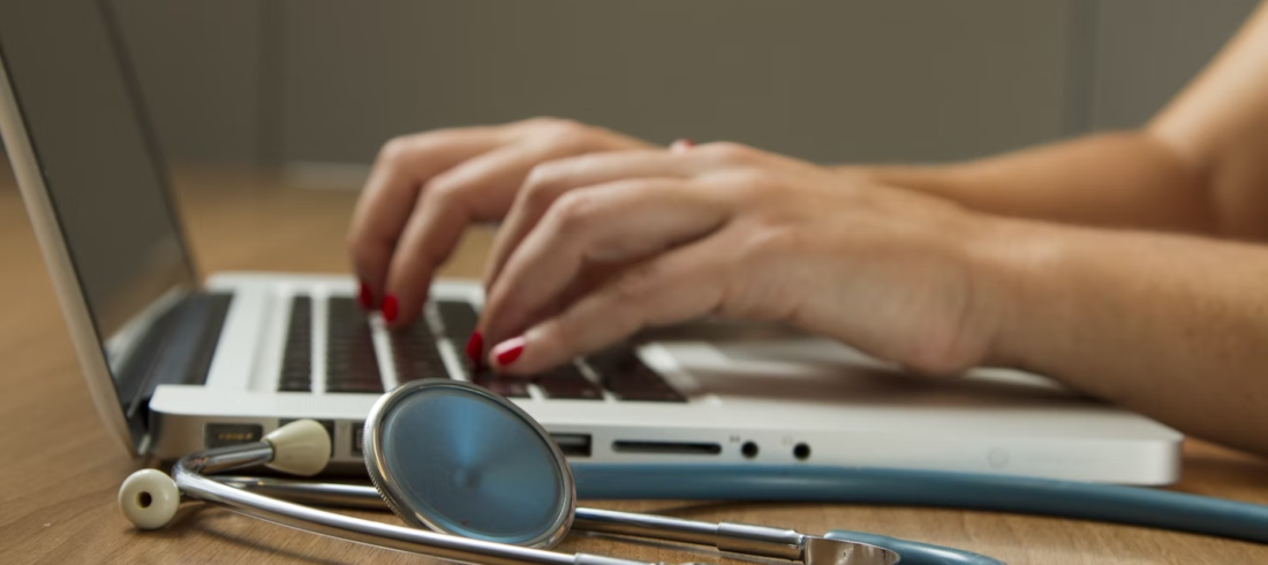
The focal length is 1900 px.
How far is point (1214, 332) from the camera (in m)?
0.495
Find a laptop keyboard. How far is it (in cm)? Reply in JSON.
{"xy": [430, 361], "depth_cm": 51.7}
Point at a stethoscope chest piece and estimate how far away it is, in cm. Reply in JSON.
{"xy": [467, 464], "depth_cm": 37.4}
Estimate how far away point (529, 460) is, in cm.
38.0
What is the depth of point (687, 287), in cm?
50.4
